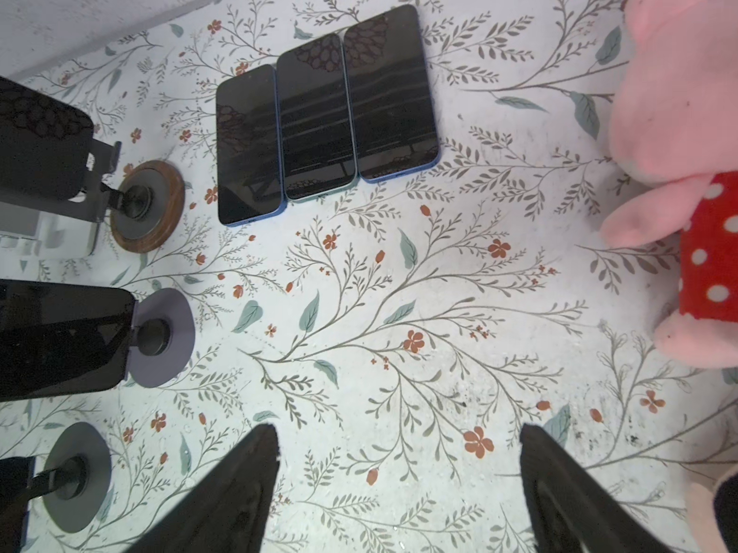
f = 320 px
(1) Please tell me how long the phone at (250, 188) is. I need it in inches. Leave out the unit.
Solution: 5.8
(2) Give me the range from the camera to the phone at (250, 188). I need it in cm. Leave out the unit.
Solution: 29.3
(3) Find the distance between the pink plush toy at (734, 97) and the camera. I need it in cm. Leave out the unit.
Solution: 14.2
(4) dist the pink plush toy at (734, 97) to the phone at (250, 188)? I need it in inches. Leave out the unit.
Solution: 12.9
